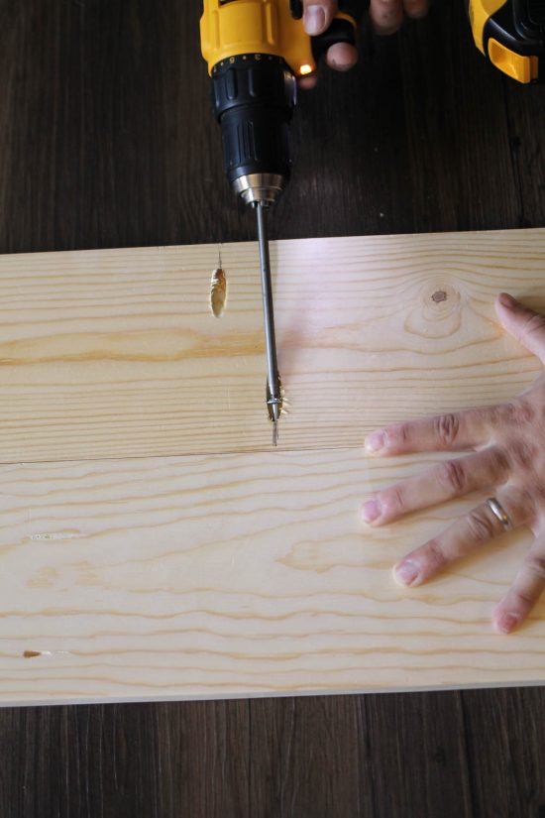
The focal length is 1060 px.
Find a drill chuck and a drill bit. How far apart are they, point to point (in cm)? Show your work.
Drill chuck: at (254, 123), depth ≈ 58.4 cm
Drill bit: at (269, 326), depth ≈ 57.8 cm
Offset in the image plane ≈ 11.3 cm
Depth offset = 58.4 - 57.8 = 0.6 cm
Total distance = √(offset in the image plane² + depth offset²) = √(11.3² + 0.6²) = 11.3 cm
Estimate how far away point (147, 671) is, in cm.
54.0
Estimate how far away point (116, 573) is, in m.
0.56
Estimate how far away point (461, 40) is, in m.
0.76
